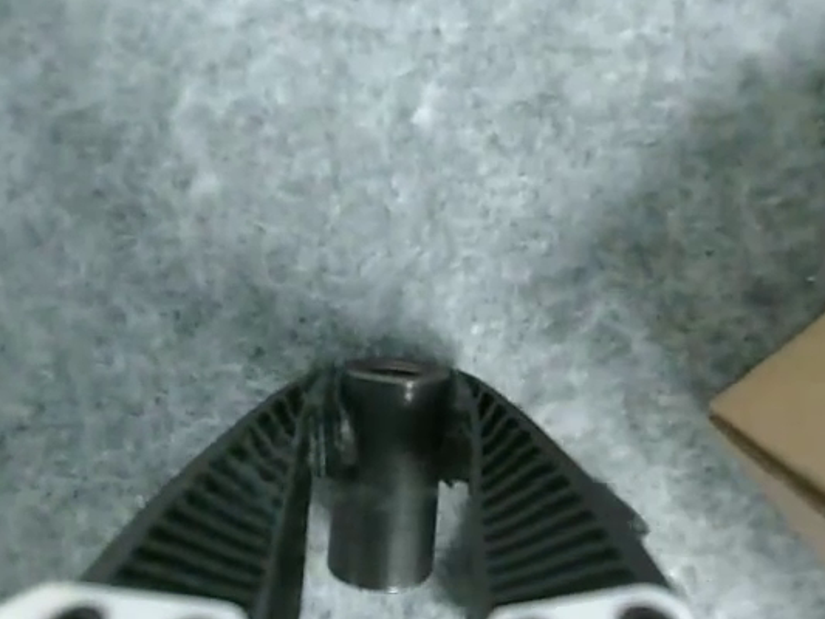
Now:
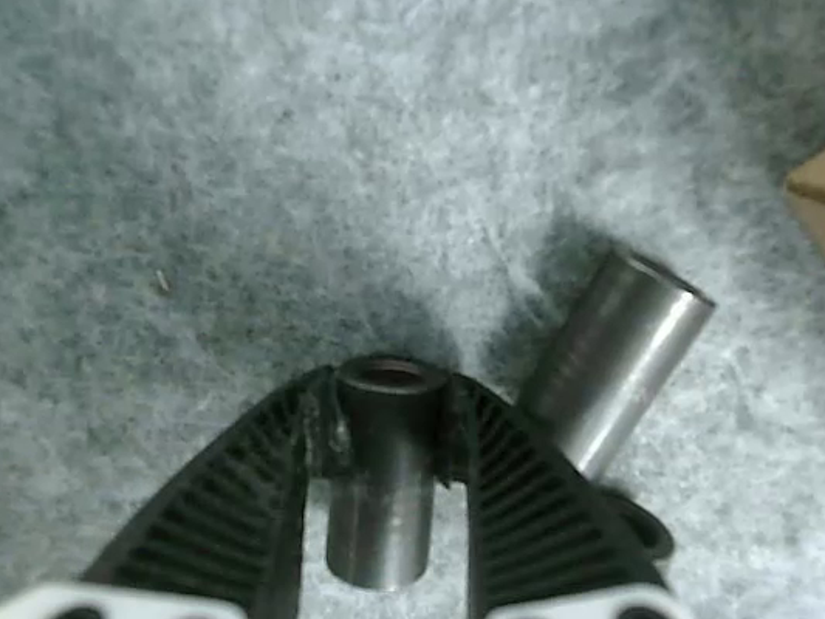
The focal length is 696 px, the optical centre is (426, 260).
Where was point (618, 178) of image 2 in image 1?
[557, 405]
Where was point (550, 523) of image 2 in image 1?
on the gripper
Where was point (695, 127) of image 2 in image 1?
[622, 360]
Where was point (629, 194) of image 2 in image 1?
[567, 420]
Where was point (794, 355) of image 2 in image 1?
[740, 572]
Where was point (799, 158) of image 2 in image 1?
[719, 385]
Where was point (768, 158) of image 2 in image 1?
[691, 385]
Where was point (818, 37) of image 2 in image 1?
[722, 280]
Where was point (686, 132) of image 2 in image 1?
[614, 364]
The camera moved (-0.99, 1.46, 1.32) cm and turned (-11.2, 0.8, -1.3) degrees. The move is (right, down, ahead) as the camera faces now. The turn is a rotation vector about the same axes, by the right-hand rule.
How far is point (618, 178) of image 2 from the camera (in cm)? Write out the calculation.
Match in image 1: (557, 405)
Lens distortion: small
Corrected for the turn = (557, 405) rotated by (11.2, -0.8, 1.3) degrees = (543, 269)
Shift in y = 269 − 178 = 91 px
Pixels from centre = 269 − 260 = 9 px
Depth = (focal length × move down − pixels from centre × move ahead) / shift = (696 × 1.46 − 9 × 1.32) / 91 = (1016.16 − 11.88) / 91 = 1004.28 / 91 = 11.0 cm
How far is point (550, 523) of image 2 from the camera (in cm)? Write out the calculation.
Match in image 1: it moves with the camera, so can't triangulate
Depth ≈ 8.3 cm
